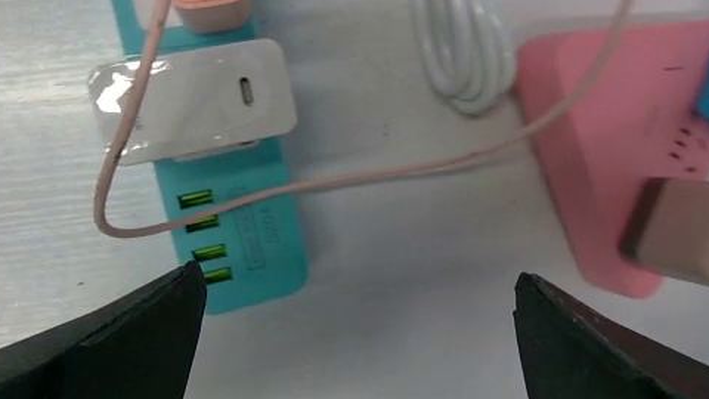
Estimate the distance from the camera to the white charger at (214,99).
The white charger at (214,99) appears at a camera distance of 0.167 meters.
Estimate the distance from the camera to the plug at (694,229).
The plug at (694,229) appears at a camera distance of 0.235 meters.
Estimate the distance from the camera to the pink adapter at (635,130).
The pink adapter at (635,130) appears at a camera distance of 0.259 meters.
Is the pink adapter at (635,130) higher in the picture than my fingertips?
Yes.
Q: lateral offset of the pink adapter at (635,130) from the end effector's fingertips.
Lining my fingers up with the pink adapter at (635,130) takes a sideways move of 0.119 meters to the right.
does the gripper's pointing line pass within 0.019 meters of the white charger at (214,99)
no
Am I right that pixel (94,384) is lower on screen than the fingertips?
Yes.
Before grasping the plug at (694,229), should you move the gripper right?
yes
